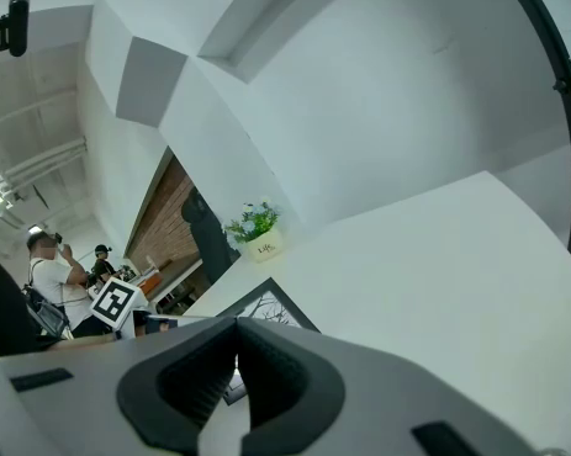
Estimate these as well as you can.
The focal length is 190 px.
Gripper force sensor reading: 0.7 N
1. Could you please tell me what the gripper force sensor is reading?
The gripper force sensor is reading 0.7 N.
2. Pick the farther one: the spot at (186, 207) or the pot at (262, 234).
spot at (186, 207)
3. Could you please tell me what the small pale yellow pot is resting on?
The small pale yellow pot is resting on a white tabletop.
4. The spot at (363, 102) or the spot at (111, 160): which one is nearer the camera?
spot at (363, 102)
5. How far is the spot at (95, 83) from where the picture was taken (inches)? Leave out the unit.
31.4
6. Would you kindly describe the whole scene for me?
The view is tilted and shows a white surface against pale walls, with a potted plant and a dark-framed picture near a gripper in the foreground. In the background on the left, two people are in a bright room with a high ceiling, near a white block bearing a black square marker. A brick-patterned wall area is visible behind them.
